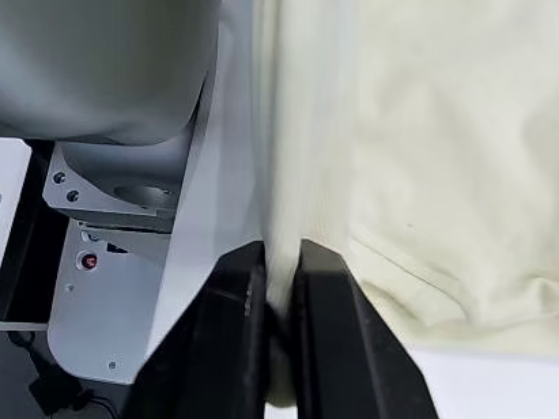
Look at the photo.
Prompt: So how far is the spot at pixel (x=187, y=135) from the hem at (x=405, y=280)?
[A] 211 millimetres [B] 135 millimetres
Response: B

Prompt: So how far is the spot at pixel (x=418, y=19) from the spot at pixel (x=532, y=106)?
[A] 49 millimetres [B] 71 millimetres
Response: B

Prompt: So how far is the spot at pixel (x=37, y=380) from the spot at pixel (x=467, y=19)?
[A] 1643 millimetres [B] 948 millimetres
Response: B

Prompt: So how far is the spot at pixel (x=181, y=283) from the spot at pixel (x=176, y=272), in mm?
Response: 6 millimetres

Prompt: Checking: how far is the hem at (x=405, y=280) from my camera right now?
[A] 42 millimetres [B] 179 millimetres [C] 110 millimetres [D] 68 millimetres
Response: B

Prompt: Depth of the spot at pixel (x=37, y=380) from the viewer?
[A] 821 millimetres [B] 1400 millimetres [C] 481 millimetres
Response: A

